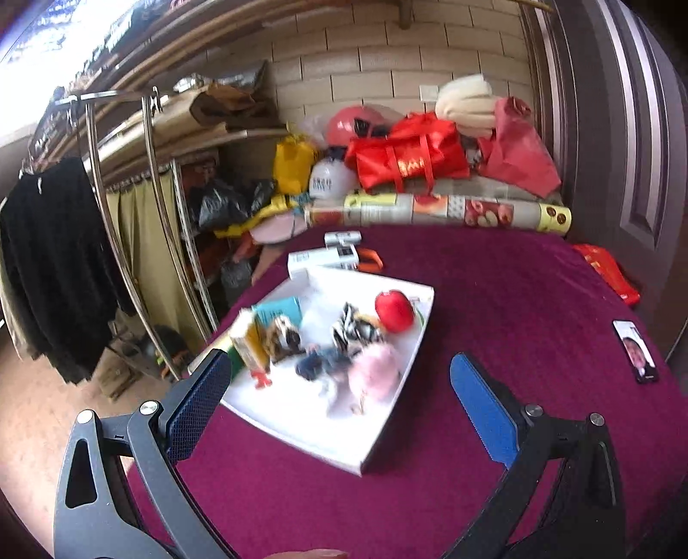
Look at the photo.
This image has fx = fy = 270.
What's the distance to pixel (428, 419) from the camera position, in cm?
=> Estimated at 25.8 centimetres.
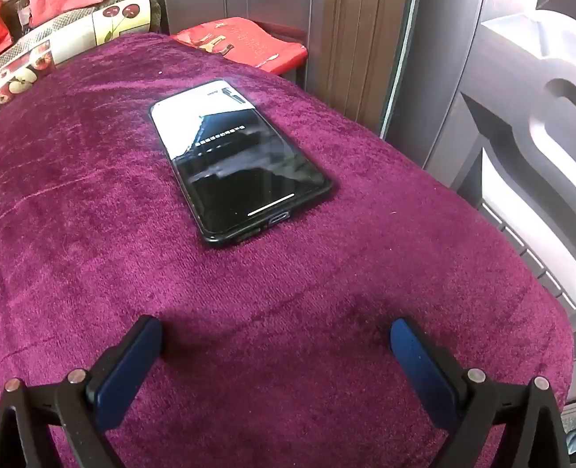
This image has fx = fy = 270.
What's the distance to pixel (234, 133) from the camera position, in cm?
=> Estimated at 16.8 centimetres.
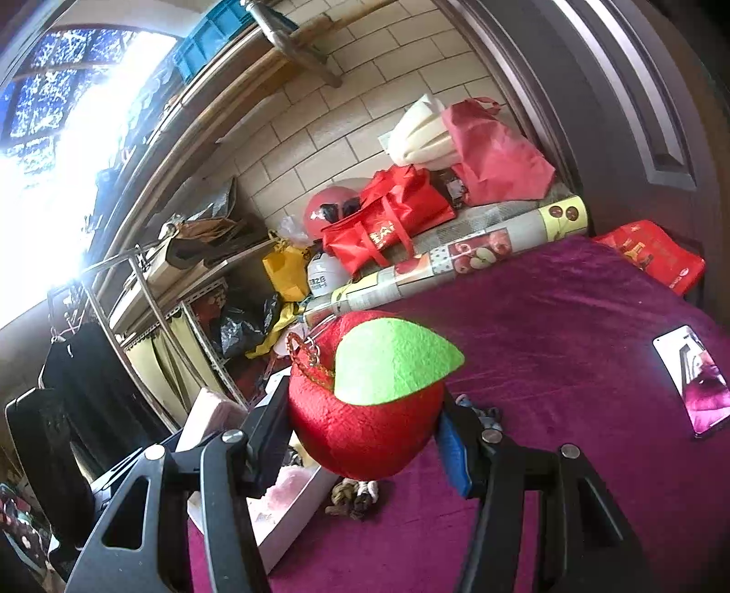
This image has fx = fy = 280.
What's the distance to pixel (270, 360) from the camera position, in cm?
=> Estimated at 119.1 centimetres.
